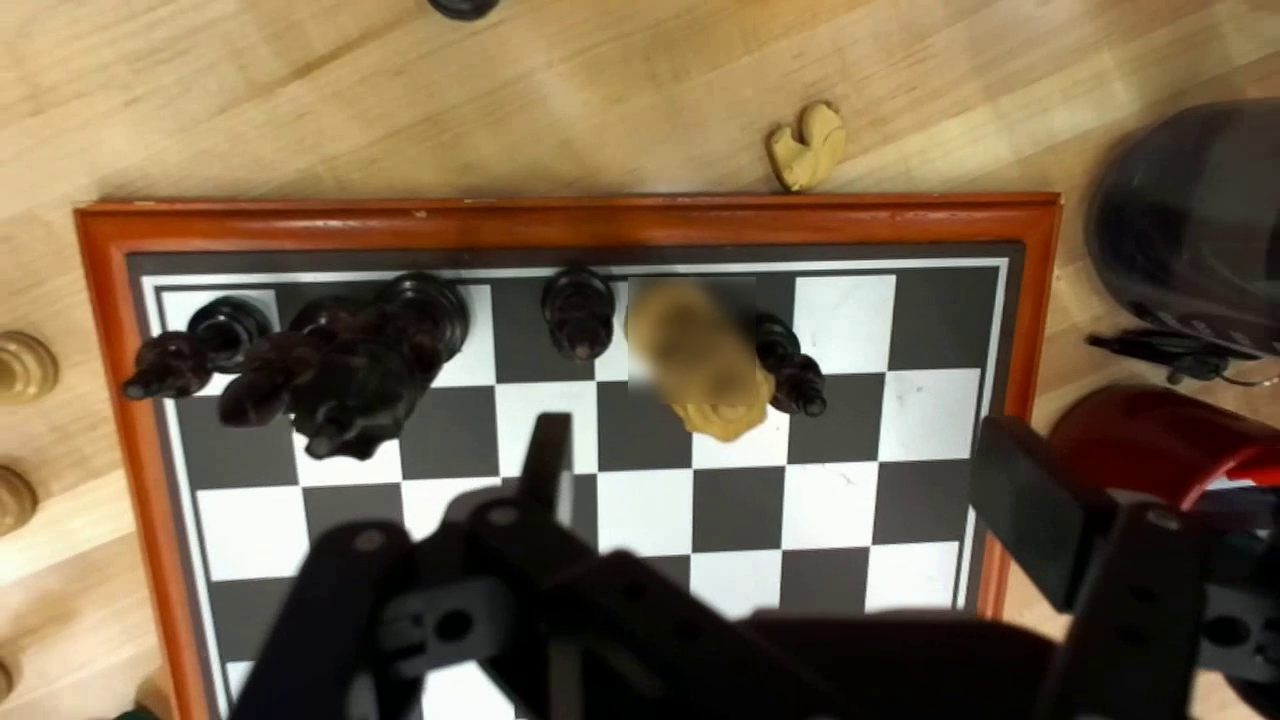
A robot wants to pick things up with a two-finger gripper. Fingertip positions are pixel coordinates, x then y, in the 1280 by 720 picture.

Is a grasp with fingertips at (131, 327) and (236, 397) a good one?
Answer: Yes

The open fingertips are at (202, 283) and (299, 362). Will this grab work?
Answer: No

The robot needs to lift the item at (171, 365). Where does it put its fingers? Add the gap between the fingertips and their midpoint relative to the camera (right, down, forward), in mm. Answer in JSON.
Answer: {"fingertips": [[140, 315], [232, 401]], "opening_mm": 38, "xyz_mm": [-147, 0, 238]}

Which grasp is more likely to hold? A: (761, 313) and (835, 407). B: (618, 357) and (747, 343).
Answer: A

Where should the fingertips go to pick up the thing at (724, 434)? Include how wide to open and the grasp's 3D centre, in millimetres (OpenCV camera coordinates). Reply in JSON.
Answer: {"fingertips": [[670, 437], [716, 299]], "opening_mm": 56, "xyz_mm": [20, 4, 275]}

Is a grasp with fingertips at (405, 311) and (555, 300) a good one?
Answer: No

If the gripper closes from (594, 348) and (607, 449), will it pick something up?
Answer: No

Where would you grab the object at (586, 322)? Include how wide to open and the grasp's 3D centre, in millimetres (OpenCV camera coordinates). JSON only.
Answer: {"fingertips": [[579, 265], [585, 372]], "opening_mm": 38, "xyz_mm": [-20, -14, 252]}

